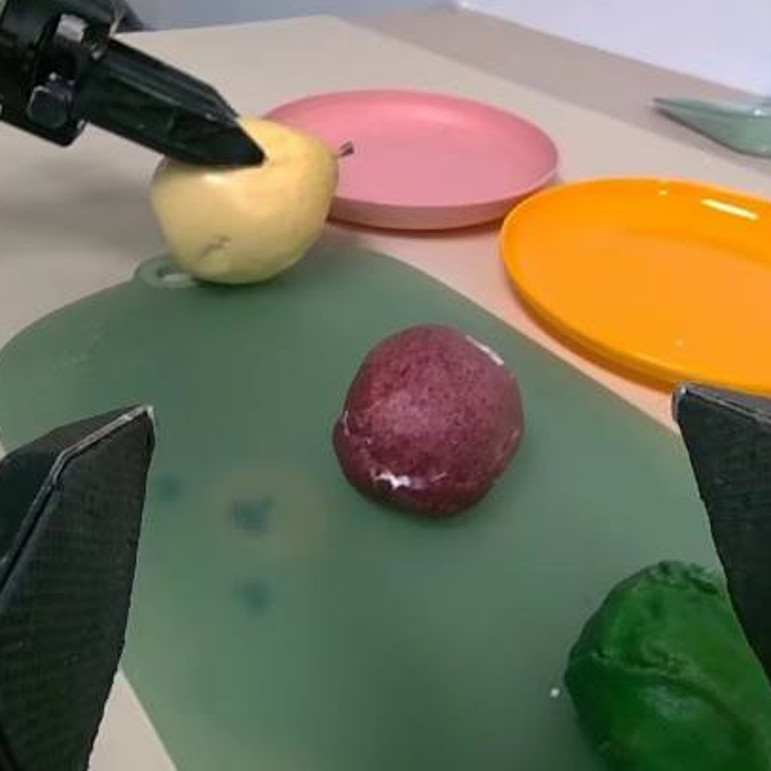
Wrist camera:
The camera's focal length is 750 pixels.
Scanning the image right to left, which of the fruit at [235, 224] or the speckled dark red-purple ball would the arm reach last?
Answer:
The fruit.
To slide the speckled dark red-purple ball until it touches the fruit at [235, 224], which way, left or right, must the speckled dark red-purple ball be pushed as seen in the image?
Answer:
Left.
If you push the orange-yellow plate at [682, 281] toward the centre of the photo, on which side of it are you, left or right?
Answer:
Right.
